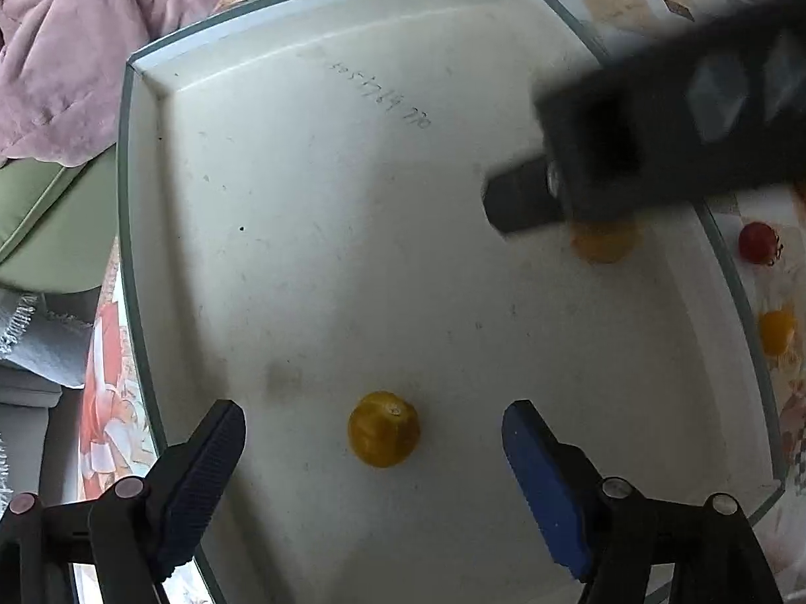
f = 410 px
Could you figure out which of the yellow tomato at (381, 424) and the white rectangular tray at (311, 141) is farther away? white rectangular tray
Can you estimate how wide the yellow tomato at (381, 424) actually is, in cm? 2.2
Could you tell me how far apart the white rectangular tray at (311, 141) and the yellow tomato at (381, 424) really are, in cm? 11.9
